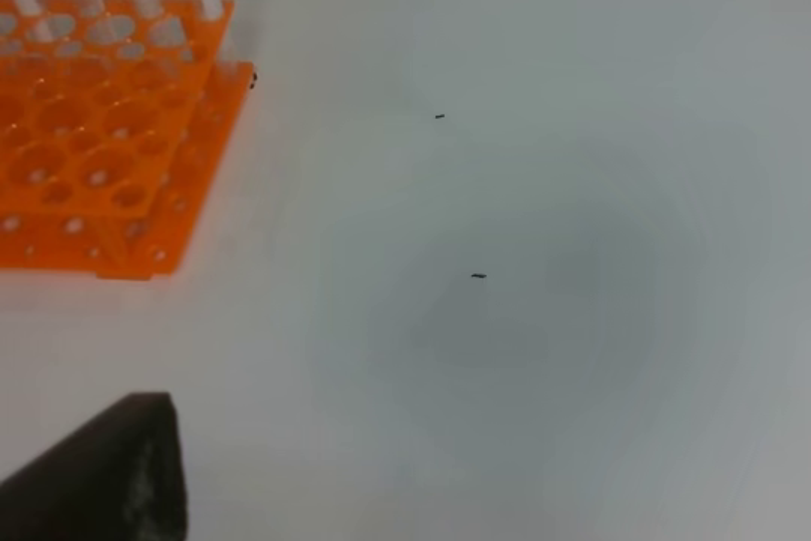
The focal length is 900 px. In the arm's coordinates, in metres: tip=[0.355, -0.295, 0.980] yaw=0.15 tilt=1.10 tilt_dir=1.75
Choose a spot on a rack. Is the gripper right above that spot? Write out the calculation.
Rack: pixel (89, 146)
Spot straight below the gripper: below the image
Error right in the image ≈ -0.214 m
Error up in the image ≈ 0.285 m
Image right, in the arm's axes = (cos(yaw), sin(yaw)) = (cos(0.15), sin(0.15)) = (0.989, 0.149)
Image up, in the arm's axes = (-sin(yaw), cos(yaw)) = (-0.149, 0.989)
Move = error right × image right + error up × image up = -0.214 × (0.989, 0.149) + 0.285 × (-0.149, 0.989) = (-0.254, 0.250) m
Target = tip + move = (0.355, -0.295) + (-0.254, 0.250) = (0.101, -0.045) m
Distance to move = √((-0.254)² + 0.250²) = 0.356 m
Lined up (within 0.02 m)? 0.356 ≥ 0.02, so no
